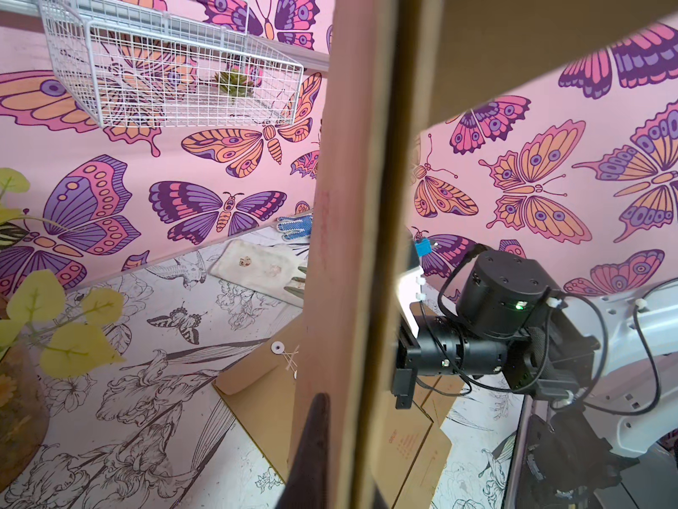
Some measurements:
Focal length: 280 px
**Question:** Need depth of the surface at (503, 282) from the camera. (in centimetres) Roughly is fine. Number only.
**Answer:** 25

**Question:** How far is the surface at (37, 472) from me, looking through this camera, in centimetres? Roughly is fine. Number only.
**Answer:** 32

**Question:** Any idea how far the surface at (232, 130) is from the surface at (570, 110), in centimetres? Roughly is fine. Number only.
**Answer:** 70

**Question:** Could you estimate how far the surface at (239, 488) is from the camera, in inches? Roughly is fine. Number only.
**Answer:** 14

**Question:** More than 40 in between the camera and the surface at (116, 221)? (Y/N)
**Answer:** N.

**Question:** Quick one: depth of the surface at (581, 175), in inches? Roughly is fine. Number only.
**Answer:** 24

